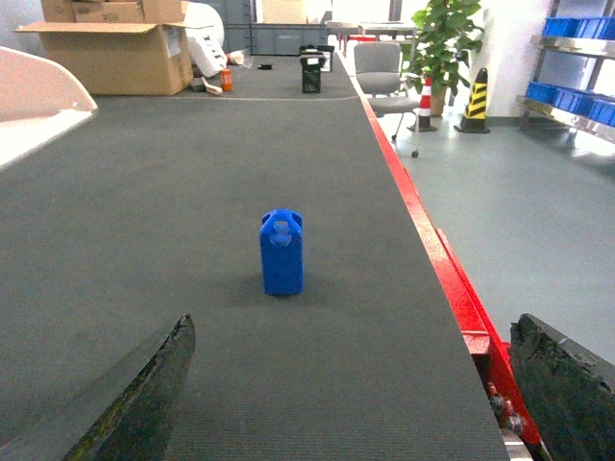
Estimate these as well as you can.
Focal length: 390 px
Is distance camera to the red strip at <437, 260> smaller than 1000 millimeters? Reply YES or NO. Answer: YES
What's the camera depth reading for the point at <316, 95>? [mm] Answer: 1508 millimeters
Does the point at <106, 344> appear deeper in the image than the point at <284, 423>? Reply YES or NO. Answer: YES
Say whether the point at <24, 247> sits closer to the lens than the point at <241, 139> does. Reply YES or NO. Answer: YES
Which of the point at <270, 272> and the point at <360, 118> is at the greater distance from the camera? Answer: the point at <360, 118>
